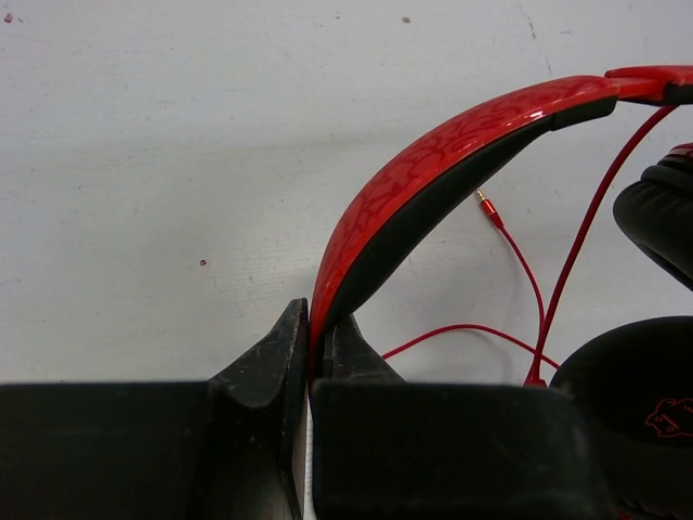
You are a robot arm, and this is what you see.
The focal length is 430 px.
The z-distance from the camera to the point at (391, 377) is 8.3 cm.
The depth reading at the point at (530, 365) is 31.5 cm.
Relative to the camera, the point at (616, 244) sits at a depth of 34.2 cm.
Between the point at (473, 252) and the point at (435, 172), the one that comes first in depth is the point at (435, 172).
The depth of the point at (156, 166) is 28.9 cm.
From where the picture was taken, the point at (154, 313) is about 27.6 cm away.
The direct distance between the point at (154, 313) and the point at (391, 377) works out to 23.3 cm.
